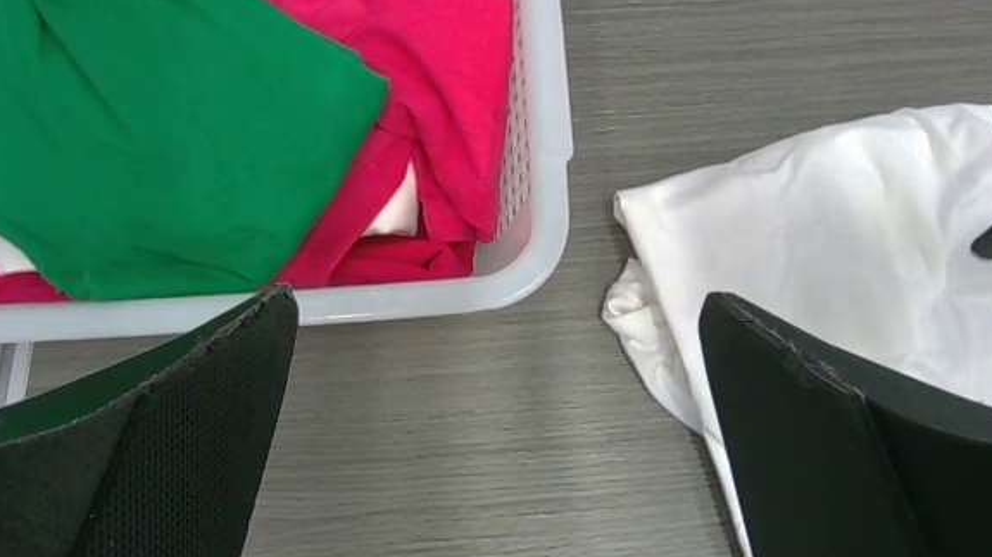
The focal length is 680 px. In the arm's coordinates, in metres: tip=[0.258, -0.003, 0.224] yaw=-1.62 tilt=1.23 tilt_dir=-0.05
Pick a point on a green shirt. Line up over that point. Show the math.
Green shirt: pixel (166, 130)
Where the gripper would land: (513, 397)
Offset right in the picture ≈ -0.146 m
Offset up in the picture ≈ 0.101 m
Picture right, in the arm's axes = (cos(yaw), sin(yaw)) = (cos(-1.62), sin(-1.62)) = (-0.049, -0.999)
Picture up, in the arm's axes = (-sin(yaw), cos(yaw)) = (0.999, -0.049)
Move = offset right × picture right + offset up × picture up = -0.146 × (-0.049, -0.999) + 0.101 × (0.999, -0.049) = (0.108, 0.141) m
Target = tip + move = (0.258, -0.003) + (0.108, 0.141) = (0.366, 0.138) m
Length of the move = √(0.108² + 0.141²) = 0.178 m
Lined up before moving (within 0.02 m)? 0.178 ≥ 0.02, so no
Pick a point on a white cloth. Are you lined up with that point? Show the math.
White cloth: pixel (846, 225)
Where the gripper would land: (513, 397)
Offset right in the picture ≈ 0.171 m
Offset up in the picture ≈ 0.080 m
Picture right, in the arm's axes = (cos(yaw), sin(yaw)) = (cos(-1.62), sin(-1.62)) = (-0.049, -0.999)
Picture up, in the arm's axes = (-sin(yaw), cos(yaw)) = (0.999, -0.049)
Move = offset right × picture right + offset up × picture up = 0.171 × (-0.049, -0.999) + 0.080 × (0.999, -0.049) = (0.072, -0.175) m
Target = tip + move = (0.258, -0.003) + (0.072, -0.175) = (0.330, -0.178) m
Length of the move = √(0.072² + (-0.175)²) = 0.189 m
Lined up (within 0.02 m)? 0.189 ≥ 0.02, so no
